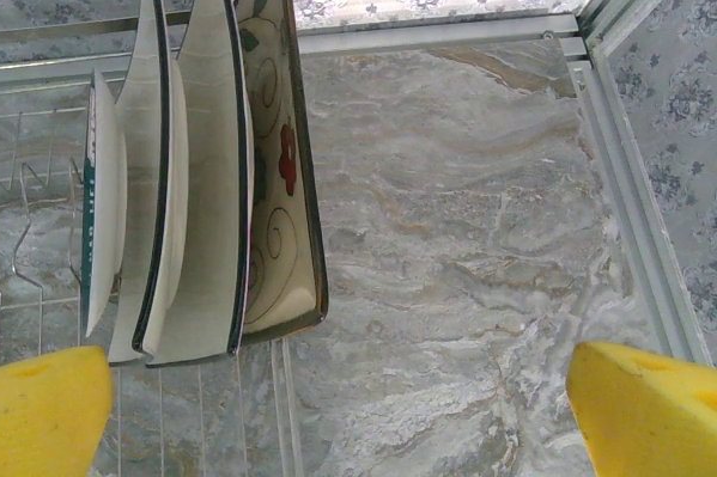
The side offset from the fingertips to the plate seen at (205, 316) works out to 5.4 centimetres to the left.
From the fingertips, the distance to the dish rack seen at (216, 417) comes to 32.1 centimetres.
Along the tool axis, the plate seen at (205, 316) sits beyond the tool tip by 8.2 centimetres.
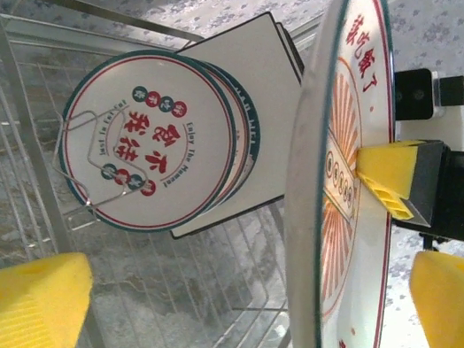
The side offset from the fingertips to the round plate seen at (147, 149) works out to 10.4 centimetres to the left.
Along the tool axis, the round plate seen at (147, 149) sits beyond the tool tip by 24.6 centimetres.
